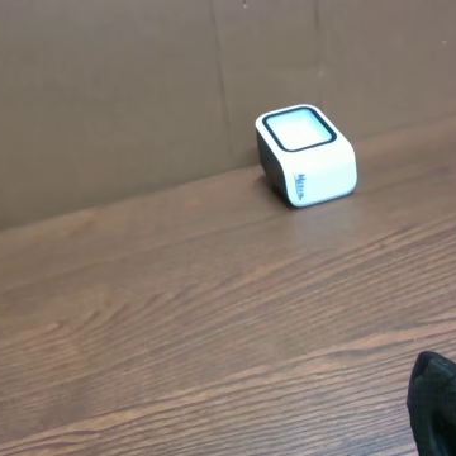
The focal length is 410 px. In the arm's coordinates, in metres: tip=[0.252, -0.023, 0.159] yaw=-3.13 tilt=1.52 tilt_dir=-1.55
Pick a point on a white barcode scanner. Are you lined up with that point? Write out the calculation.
White barcode scanner: pixel (305, 155)
Spot straight below the gripper: below the image
Offset right in the image ≈ 0.121 m
Offset up in the image ≈ 0.397 m
Image right, in the arm's axes = (cos(yaw), sin(yaw)) = (cos(-3.13), sin(-3.13)) = (-1.000, -0.012)
Image up, in the arm's axes = (-sin(yaw), cos(yaw)) = (0.012, -1.000)
Move = offset right * image right + offset up * image up = 0.121 * (-1.000, -0.012) + 0.397 * (0.012, -1.000) = (-0.116, -0.398) m
New position = tip + move = (0.252, -0.023) + (-0.116, -0.398) = (0.136, -0.421) m
Length of the move = sqrt((-0.116)^2 + (-0.398)^2) = 0.415 m
Lined up (within 0.02 m)? 0.415 >= 0.02, so no
